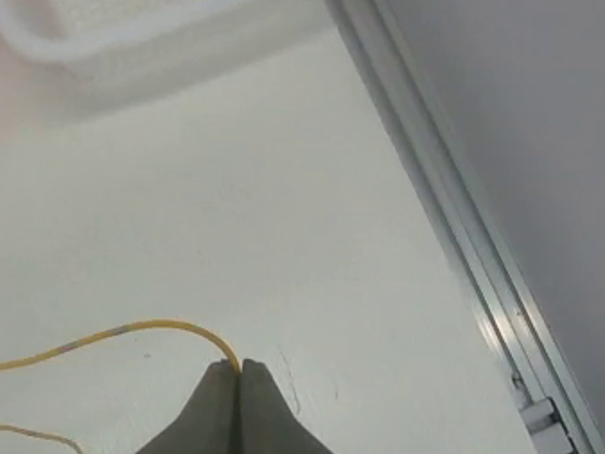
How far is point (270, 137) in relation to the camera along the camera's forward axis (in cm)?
53.4

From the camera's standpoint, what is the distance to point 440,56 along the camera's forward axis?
560 millimetres

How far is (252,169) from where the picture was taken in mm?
524

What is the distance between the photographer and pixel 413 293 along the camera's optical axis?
51.3cm

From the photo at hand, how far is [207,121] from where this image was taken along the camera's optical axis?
530 millimetres

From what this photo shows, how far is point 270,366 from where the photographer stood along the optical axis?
18.83 inches

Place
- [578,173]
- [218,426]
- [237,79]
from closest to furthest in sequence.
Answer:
[218,426], [578,173], [237,79]

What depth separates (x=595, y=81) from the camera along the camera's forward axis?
1.387 feet

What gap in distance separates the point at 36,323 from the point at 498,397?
12.93 inches

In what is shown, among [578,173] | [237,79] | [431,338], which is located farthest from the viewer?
[237,79]

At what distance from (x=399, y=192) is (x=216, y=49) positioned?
17.8 cm

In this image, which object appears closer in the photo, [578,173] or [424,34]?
[578,173]

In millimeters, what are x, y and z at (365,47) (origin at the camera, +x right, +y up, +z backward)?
(48, 141, -572)

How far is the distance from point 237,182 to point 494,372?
0.23 metres

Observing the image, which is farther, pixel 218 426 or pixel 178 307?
pixel 178 307

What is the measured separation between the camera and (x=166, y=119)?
0.53 m

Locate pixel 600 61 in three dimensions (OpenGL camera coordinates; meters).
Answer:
(0.166, 0.092, -0.415)

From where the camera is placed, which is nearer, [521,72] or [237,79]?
[521,72]

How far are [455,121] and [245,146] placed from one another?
16.6cm

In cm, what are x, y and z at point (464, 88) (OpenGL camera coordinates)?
(11.9, 10.2, -54.3)

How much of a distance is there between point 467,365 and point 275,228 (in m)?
0.17

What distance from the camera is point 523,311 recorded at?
0.53m

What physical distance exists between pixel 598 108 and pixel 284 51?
23.7 cm
